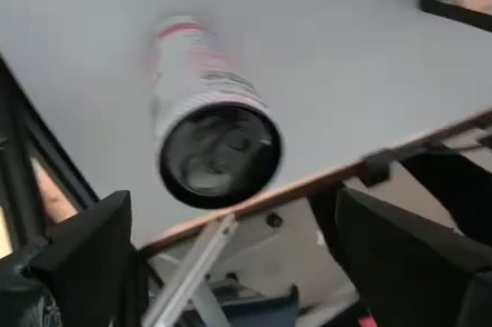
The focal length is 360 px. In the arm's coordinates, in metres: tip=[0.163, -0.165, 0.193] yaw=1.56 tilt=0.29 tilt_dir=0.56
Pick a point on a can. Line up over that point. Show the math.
Can: pixel (218, 140)
Going straight down, the gripper lands at: (200, 131)
Offset right in the picture ≈ 0.008 m
Offset up in the picture ≈ -0.005 m
Picture right, in the arm's axes = (cos(yaw), sin(yaw)) = (cos(1.56), sin(1.56)) = (0.011, 1.000)
Picture up, in the arm's axes = (-sin(yaw), cos(yaw)) = (-1.000, 0.011)
Move = offset right * picture right + offset up * picture up = 0.008 * (0.011, 1.000) + (-0.005) * (-1.000, 0.011) = (0.005, 0.008) m
Target = tip + move = (0.163, -0.165) + (0.005, 0.008) = (0.168, -0.157) m
Distance to move = sqrt(0.005^2 + 0.008^2) = 0.009 m
Lined up before moving (within 0.02 m)? 0.009 < 0.02, so yes
